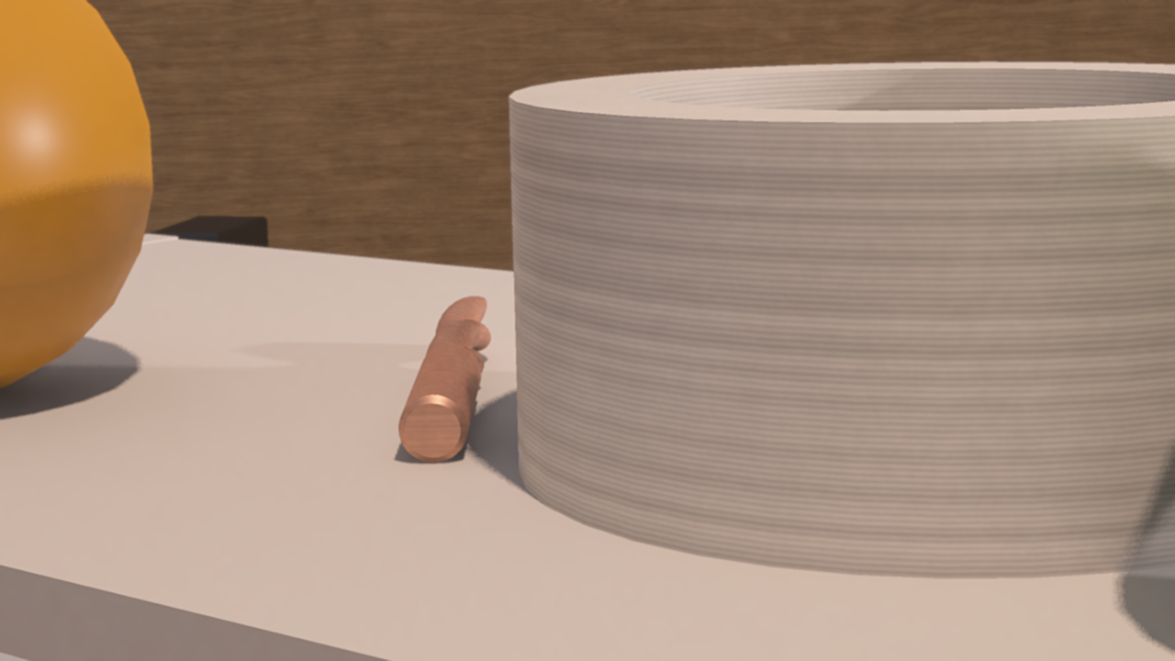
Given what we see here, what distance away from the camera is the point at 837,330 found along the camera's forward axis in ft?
0.737

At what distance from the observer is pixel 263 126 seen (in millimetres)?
3781

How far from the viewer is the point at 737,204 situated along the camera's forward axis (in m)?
0.227

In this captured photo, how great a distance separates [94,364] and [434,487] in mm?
106

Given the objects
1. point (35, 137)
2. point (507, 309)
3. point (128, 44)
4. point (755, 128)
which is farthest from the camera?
point (128, 44)

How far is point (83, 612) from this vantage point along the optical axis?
0.231 metres

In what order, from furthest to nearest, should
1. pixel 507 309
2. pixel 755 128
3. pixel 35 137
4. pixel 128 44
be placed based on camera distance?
pixel 128 44 > pixel 507 309 > pixel 35 137 > pixel 755 128

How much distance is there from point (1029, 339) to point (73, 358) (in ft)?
0.625

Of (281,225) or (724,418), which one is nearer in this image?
(724,418)

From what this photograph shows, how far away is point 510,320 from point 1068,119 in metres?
0.181

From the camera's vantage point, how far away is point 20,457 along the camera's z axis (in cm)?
28.9

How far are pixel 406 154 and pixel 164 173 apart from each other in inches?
16.70

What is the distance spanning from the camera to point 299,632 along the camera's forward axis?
0.699 ft

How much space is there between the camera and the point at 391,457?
0.285m

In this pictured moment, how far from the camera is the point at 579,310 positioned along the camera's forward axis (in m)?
0.246

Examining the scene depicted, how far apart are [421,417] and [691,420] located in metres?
0.056

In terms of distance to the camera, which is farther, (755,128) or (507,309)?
(507,309)

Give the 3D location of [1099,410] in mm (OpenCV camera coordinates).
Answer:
(53, 8, 224)

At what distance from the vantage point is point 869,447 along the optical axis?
0.226m

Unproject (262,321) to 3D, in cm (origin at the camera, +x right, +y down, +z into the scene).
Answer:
(-5.9, -0.2, 39.1)

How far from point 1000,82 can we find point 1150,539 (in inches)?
3.76

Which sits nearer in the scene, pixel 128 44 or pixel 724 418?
pixel 724 418

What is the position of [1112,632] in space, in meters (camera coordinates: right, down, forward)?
(0.051, 0.029, 0.208)
